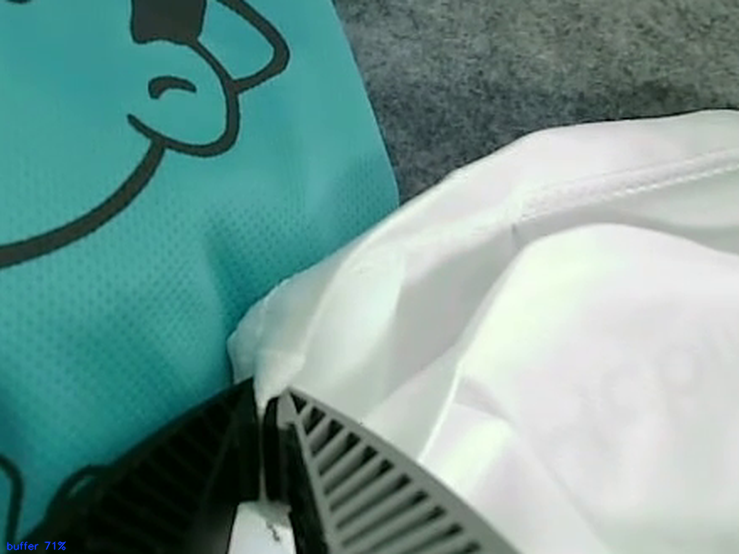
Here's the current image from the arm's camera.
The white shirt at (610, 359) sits sixteen centimetres from the camera.
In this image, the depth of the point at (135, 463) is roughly ten centimetres.
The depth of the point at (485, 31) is eighteen centimetres.
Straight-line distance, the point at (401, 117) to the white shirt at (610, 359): seven centimetres.
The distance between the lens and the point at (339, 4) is seventeen centimetres.
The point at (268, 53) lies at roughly fourteen centimetres from the camera.
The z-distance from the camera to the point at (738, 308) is seventeen centimetres.
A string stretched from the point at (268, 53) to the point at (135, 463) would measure eight centimetres.
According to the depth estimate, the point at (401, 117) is seventeen centimetres from the camera.
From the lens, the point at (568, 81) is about nineteen centimetres away.
